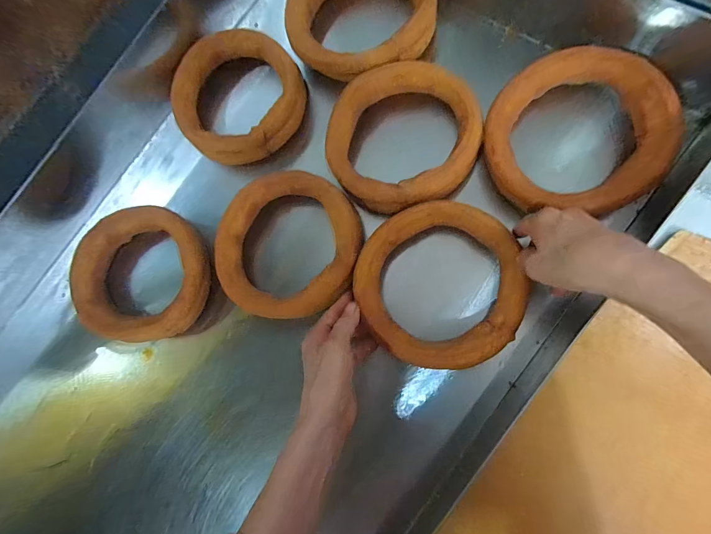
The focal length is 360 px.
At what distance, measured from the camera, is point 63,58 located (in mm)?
454

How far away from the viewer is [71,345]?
66.8 centimetres

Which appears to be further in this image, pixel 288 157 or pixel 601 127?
pixel 288 157

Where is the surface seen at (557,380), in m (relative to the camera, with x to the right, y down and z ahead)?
(0.252, 0.142, 0.452)

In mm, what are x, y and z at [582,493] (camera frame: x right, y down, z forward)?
(271, 271, 432)

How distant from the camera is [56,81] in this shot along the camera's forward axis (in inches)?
18.06

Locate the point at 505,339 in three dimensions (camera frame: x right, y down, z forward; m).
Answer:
(0.150, 0.072, 0.361)

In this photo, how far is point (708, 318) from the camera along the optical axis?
217mm

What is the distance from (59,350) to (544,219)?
2.574 ft

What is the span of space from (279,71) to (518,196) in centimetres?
35.2

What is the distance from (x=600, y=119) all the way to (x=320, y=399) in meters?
0.46

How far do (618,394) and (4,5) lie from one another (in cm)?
83.9

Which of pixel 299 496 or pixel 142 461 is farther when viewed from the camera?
pixel 142 461

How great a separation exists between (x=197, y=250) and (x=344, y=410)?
29.8 cm

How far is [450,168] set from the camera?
0.41 meters

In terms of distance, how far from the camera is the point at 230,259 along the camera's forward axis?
0.45 meters

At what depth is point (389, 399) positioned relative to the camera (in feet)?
1.48

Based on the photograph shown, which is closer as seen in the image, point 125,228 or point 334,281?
point 334,281

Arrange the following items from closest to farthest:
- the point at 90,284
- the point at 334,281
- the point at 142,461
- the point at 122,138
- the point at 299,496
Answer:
the point at 299,496, the point at 334,281, the point at 90,284, the point at 122,138, the point at 142,461

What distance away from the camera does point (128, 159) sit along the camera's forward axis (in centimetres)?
54.7

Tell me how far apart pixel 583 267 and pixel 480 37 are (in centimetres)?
37.3

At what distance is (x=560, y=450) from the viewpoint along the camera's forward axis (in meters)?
0.44

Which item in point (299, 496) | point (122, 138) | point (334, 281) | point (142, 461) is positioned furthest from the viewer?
point (142, 461)
